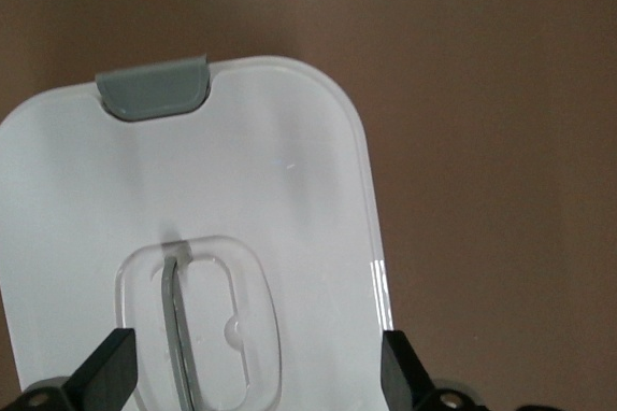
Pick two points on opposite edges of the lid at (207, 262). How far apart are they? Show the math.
True span: about 23.0 cm
Opposite edges: (2, 292), (379, 238)
Apparent span = sqrt((379 - 2)^2 + (292 - 238)^2) = 381 px
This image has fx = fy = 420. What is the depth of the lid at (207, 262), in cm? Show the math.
Distance = focal length * true span / apparent span = 420 * 23.0 / 381 = 25.4 cm
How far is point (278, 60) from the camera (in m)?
0.239
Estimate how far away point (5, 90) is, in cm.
38.6
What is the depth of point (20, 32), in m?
0.383
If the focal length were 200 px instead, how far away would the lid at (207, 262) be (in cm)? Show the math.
Distance = focal length * true span / apparent span = 200 * 23.0 / 381 = 12.1 cm
